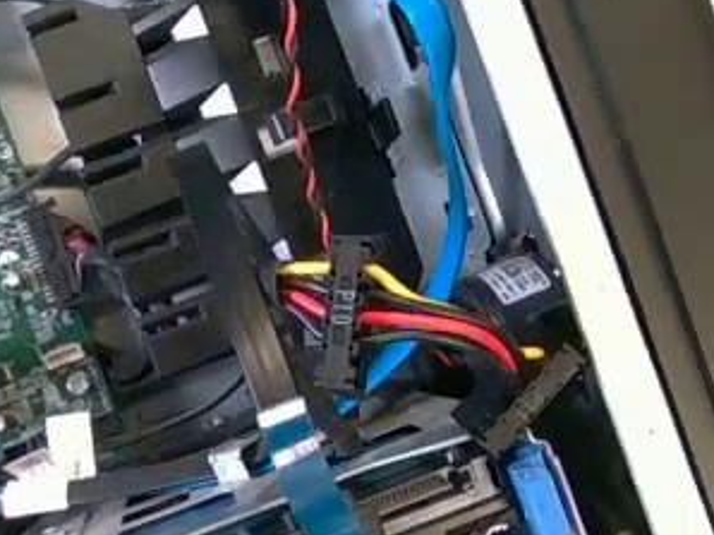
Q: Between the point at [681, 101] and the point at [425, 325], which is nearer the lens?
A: point at [425, 325]
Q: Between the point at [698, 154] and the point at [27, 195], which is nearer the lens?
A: point at [698, 154]
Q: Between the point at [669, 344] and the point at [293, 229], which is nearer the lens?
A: point at [669, 344]
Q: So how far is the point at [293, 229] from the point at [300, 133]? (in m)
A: 0.032
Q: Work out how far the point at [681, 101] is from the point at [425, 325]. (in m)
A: 0.070
